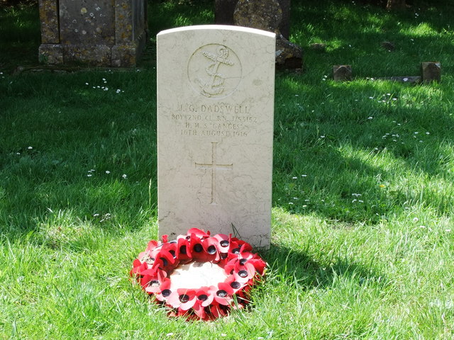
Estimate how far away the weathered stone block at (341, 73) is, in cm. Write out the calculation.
Endpoints: (332, 72), (352, 72)
Real size ≈ 24.5 cm
Size in pixels = 352 − 332 = 20 px
Focal length ≈ 590 px
Distance = focal length × real size / size in pixels = 590 × 24.5 / 20 = 722.8 cm
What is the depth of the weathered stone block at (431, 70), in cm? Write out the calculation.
Endpoints: (431, 61), (431, 81)
Real size ≈ 24.8 cm
Size in pixels = 81 − 61 = 20 px
Distance = focal length × real size / size in pixels = 590 × 24.8 / 20 = 731.6 cm
